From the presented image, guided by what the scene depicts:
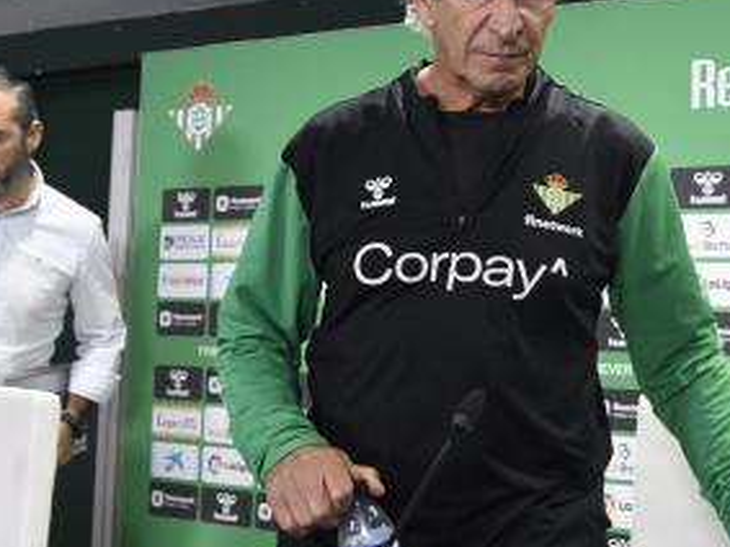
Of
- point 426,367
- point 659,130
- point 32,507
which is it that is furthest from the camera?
point 659,130

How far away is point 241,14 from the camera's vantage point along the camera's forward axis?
4.17 metres

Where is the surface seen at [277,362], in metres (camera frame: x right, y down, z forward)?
(-0.10, 0.10, 1.41)

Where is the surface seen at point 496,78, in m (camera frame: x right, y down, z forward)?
(0.14, -0.21, 1.31)

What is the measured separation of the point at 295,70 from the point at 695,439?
2.46 metres

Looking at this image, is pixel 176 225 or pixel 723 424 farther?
pixel 176 225

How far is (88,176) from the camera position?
4667mm

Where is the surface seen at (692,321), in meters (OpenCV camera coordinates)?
(0.39, 0.06, 1.41)

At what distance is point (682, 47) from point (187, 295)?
1.71m

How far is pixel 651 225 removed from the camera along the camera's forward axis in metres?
1.39

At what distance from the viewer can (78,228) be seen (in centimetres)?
353

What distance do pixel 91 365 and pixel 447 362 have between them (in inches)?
91.4

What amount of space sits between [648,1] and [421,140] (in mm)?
1886

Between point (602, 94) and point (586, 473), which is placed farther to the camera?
point (602, 94)

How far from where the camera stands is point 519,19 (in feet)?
4.22

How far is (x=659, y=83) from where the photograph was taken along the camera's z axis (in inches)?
119

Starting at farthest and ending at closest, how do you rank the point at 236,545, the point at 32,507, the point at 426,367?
the point at 236,545 > the point at 32,507 > the point at 426,367

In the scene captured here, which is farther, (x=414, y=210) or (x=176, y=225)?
(x=176, y=225)

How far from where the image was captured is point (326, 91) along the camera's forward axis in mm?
3574

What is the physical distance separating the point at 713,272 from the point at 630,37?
0.66 m

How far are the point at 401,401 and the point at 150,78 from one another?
2901mm

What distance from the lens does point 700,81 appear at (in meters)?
2.97

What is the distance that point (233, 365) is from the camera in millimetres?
1399
